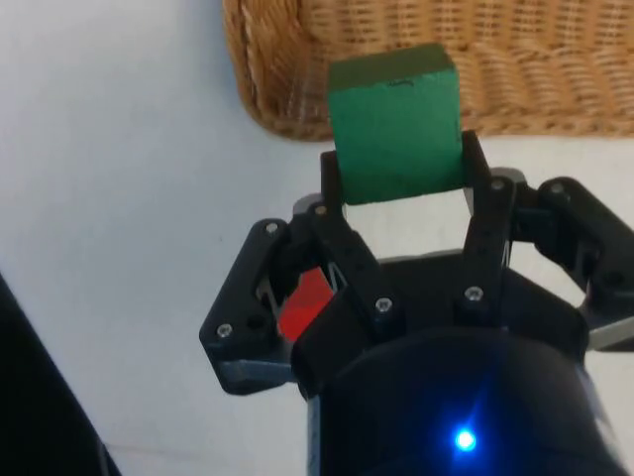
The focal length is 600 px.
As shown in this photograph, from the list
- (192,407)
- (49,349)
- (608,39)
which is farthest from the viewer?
(192,407)

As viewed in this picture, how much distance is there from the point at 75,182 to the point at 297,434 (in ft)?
1.147

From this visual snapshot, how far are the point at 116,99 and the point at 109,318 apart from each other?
0.674ft

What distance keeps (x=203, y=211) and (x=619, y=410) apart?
1.536 ft

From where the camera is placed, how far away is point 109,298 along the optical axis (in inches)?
19.63

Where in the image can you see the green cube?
(394, 122)

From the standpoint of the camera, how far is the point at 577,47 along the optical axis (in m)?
0.357

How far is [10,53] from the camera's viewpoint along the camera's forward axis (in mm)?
366

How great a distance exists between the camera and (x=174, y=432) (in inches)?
24.57

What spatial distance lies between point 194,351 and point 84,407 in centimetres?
14.1

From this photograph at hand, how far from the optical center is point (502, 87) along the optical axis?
0.342 m

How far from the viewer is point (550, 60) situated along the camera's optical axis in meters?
0.354

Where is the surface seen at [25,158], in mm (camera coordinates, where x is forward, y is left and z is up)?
(413, 199, 61)

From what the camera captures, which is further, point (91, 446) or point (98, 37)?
point (91, 446)

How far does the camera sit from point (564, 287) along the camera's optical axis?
0.501 meters

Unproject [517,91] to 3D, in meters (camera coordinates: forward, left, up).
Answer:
(0.341, -0.112, 0.088)

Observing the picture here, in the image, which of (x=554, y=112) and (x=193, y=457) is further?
(x=193, y=457)

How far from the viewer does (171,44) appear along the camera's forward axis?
36.4 cm
